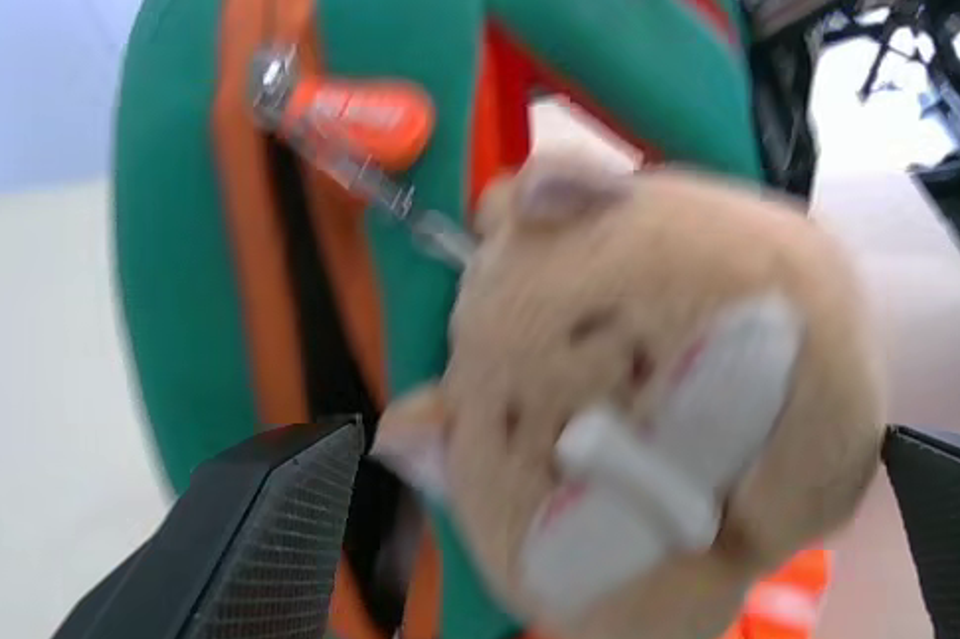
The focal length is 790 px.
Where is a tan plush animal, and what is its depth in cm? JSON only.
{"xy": [652, 420], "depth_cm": 10.2}
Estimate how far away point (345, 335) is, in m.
0.14
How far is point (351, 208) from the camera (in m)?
0.13
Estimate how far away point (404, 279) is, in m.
0.13
